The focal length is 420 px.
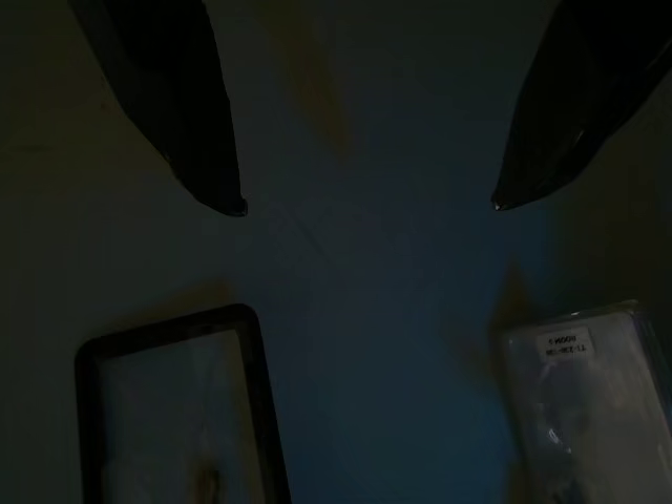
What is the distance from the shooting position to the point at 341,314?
0.176 metres

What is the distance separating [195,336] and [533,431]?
15.6 centimetres

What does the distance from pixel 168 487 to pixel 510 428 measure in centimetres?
14.2

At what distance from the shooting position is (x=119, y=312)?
0.157 metres

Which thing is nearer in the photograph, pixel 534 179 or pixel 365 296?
pixel 534 179

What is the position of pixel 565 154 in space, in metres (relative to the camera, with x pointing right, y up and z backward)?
(0.043, 0.020, -0.078)

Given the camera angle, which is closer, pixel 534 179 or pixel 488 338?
pixel 534 179

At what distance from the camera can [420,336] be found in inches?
7.20

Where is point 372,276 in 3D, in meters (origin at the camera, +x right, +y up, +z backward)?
(0.016, -0.008, -0.184)

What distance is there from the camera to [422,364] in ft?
0.589

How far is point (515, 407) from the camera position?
18.8 cm

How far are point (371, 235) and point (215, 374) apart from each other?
0.088 m

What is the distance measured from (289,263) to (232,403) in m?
0.060

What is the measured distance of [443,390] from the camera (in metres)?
0.179

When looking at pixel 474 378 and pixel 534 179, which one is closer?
pixel 534 179

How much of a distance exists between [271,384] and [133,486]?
0.189 ft

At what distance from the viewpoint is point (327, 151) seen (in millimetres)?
195

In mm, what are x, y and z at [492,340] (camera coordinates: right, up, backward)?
(72, -38, -192)

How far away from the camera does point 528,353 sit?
196 mm

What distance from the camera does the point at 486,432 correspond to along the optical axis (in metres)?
0.180

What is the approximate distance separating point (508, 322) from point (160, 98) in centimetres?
18.0
